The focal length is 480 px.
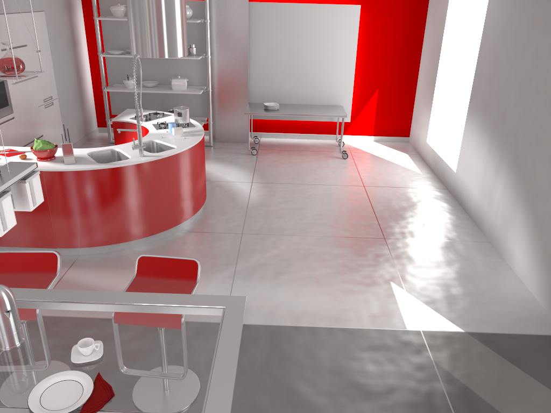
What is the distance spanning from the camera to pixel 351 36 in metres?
7.42

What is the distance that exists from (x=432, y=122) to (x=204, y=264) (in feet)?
14.8

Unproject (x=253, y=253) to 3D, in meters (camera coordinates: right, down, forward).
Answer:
(-0.22, 0.46, 4.66)

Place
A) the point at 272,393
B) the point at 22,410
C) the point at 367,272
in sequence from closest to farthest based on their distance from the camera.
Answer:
the point at 22,410 → the point at 272,393 → the point at 367,272

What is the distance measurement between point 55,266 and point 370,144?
20.5ft

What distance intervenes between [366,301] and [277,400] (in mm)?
1303

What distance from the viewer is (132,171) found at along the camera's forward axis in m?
4.39

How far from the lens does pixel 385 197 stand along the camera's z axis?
606 centimetres

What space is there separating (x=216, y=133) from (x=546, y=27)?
17.0ft

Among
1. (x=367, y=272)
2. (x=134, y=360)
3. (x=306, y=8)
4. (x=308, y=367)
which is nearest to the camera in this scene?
(x=134, y=360)

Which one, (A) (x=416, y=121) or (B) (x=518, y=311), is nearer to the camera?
(B) (x=518, y=311)

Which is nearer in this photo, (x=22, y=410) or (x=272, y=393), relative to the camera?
(x=22, y=410)

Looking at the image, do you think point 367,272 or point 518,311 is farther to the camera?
point 367,272

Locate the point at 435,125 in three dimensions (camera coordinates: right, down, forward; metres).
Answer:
(2.43, -1.24, 7.24)

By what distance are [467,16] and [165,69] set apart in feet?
15.0

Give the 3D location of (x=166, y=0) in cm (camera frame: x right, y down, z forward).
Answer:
(-114, -216, 499)

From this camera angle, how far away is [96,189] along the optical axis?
14.1 ft

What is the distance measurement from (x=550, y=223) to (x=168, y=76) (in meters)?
5.97

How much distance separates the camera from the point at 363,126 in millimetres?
8294

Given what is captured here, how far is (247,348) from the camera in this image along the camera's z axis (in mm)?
3408

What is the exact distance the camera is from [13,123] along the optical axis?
5.79m

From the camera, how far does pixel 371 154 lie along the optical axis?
7.68m

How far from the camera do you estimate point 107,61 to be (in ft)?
25.2
